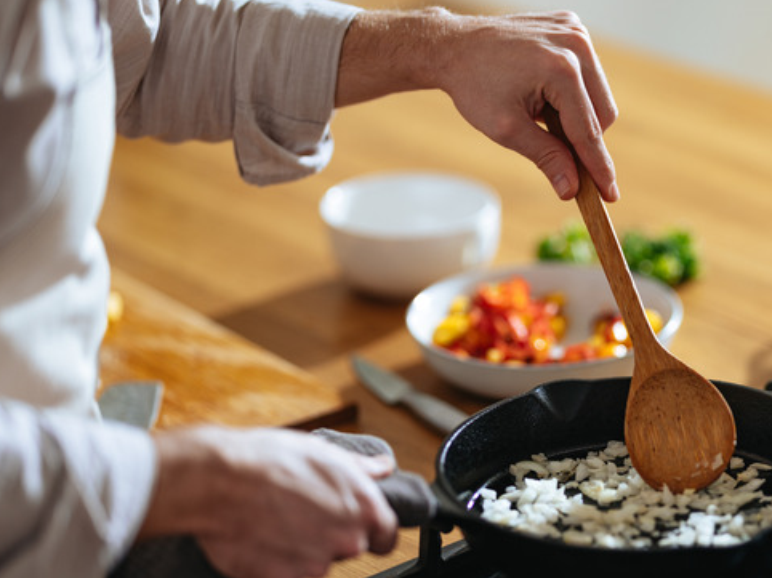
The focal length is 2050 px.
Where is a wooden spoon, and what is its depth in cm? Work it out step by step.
Position in the image: (660, 381)
Opposite edges: (548, 106), (702, 487)
Apparent span = sqrt((702 - 548)^2 + (487 - 106)^2) = 411 px
True span: about 24.2 cm
Distance = focal length * true span / apparent span = 2050 * 24.2 / 411 = 120.7 cm
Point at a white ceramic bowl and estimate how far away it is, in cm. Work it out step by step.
Position in the image: (577, 314)
Opposite edges: (417, 340), (683, 308)
Apparent span = sqrt((683 - 417)^2 + (340 - 308)^2) = 268 px
True span: about 19.8 cm
Distance = focal length * true span / apparent span = 2050 * 19.8 / 268 = 151.5 cm
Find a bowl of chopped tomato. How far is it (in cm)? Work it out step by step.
Position in the image: (532, 327)
Opposite edges: (410, 333), (683, 317)
Apparent span = sqrt((683 - 410)^2 + (333 - 317)^2) = 273 px
True span: about 19.9 cm
Distance = focal length * true span / apparent span = 2050 * 19.9 / 273 = 149.4 cm
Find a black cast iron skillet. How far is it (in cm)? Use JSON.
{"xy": [599, 421], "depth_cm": 126.0}
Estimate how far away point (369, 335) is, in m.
1.58
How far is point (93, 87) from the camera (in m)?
1.07
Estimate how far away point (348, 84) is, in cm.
134.9
